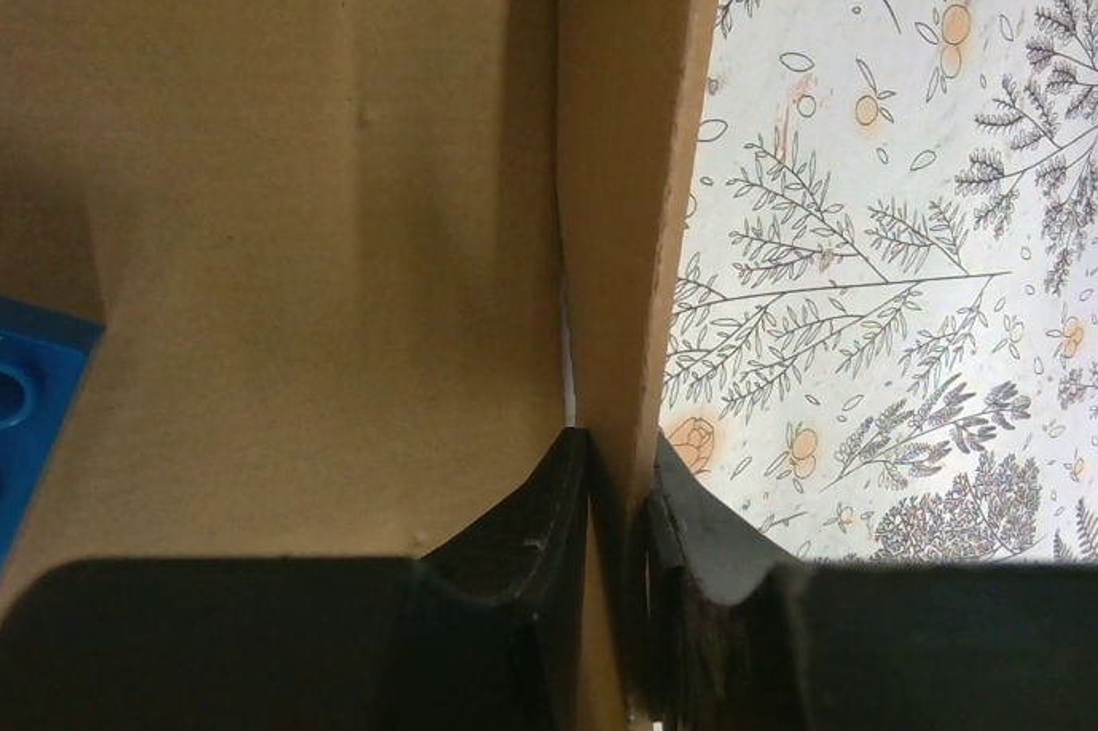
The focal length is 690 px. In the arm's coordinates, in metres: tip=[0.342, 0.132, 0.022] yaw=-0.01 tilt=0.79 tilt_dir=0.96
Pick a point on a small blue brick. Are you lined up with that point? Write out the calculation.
Small blue brick: pixel (13, 349)
Where the gripper would land if lowered straight down: (575, 420)
Offset right in the picture ≈ -0.095 m
Offset up in the picture ≈ 0.034 m
Picture right, in the arm's axes = (cos(yaw), sin(yaw)) = (cos(-0.01), sin(-0.01)) = (1.000, -0.010)
Picture up, in the arm's axes = (-sin(yaw), cos(yaw)) = (0.010, 1.000)
Move = offset right × picture right + offset up × picture up = -0.095 × (1.000, -0.010) + 0.034 × (0.010, 1.000) = (-0.095, 0.035) m
Goal = tip + move = (0.342, 0.132) + (-0.095, 0.035) = (0.247, 0.167) m
Distance to move = √((-0.095)² + 0.035²) = 0.101 m
Lined up (within 0.02 m)? 0.101 ≥ 0.02, so no
